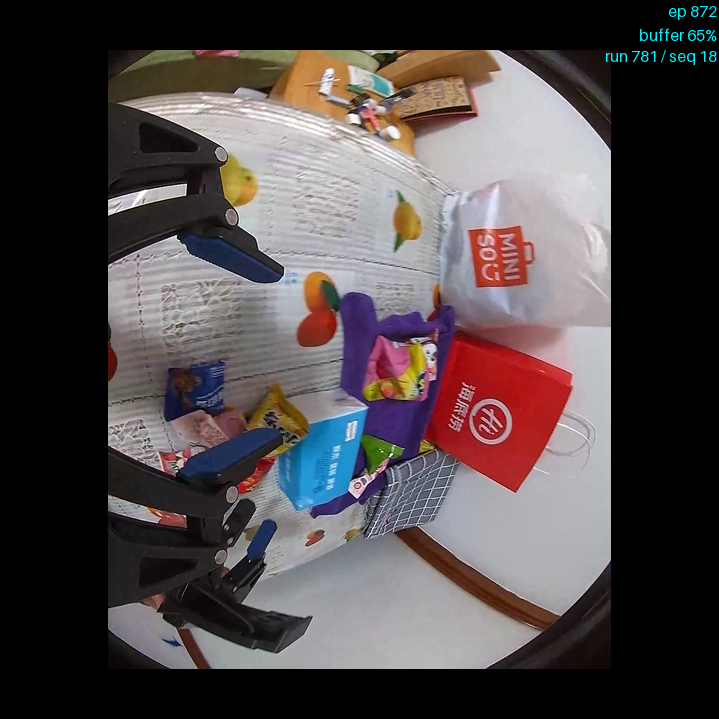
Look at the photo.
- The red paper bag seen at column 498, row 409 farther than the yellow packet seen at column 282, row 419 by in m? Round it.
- Something like 0.12 m.
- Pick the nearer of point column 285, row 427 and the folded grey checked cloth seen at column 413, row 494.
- Point column 285, row 427.
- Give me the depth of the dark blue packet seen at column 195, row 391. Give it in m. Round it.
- 0.18 m, roughly.
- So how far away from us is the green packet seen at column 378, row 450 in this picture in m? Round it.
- It's about 0.35 m away.
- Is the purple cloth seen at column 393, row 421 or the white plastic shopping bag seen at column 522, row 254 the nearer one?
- Should be the white plastic shopping bag.
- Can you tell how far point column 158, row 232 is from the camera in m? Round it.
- It's 0.04 m away.
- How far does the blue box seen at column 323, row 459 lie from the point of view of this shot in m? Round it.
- The depth is 0.25 m.
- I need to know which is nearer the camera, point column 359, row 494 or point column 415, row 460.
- Point column 359, row 494.
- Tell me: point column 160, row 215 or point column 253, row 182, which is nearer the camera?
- Point column 160, row 215.
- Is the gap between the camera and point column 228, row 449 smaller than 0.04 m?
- no
